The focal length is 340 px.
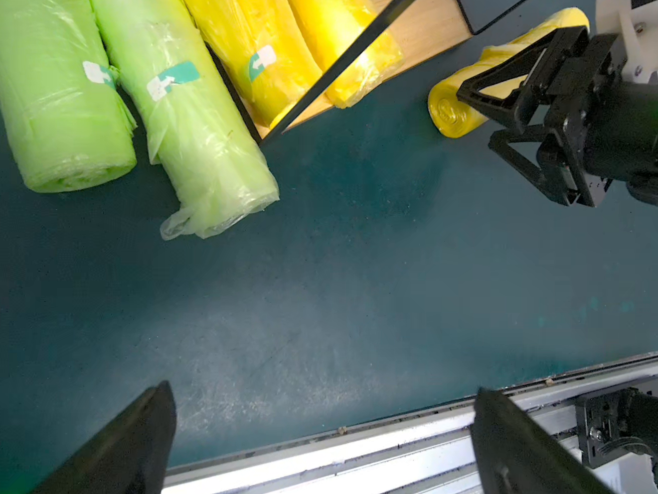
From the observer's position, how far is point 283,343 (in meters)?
0.245

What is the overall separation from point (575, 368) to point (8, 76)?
54.3 centimetres

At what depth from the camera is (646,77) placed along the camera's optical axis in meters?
0.215

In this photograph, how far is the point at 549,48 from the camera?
219mm

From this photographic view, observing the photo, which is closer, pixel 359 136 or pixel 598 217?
pixel 359 136

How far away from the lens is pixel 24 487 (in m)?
0.178

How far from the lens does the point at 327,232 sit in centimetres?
26.5

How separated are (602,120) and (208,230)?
0.816 ft

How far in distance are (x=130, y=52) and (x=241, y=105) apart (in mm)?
74

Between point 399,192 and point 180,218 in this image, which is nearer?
point 180,218

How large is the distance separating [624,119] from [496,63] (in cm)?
12.2

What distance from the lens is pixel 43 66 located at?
0.476 ft

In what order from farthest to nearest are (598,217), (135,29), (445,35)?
(598,217)
(445,35)
(135,29)

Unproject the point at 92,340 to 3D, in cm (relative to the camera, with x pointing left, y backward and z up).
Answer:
(13.4, -19.3, -4.8)

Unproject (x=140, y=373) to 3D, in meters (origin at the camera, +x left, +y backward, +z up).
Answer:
(0.111, -0.203, -0.069)

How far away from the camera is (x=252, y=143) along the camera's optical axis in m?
0.195

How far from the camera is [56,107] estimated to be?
0.483ft

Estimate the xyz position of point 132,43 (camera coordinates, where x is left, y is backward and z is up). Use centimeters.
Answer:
(10.4, -16.9, 10.1)

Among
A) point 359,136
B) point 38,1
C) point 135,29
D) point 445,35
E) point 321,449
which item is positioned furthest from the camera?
point 445,35

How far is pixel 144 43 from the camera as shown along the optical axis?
0.169m

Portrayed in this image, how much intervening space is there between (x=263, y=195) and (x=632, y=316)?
54.6cm

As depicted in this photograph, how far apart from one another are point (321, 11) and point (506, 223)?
280mm

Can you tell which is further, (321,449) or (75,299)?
(321,449)
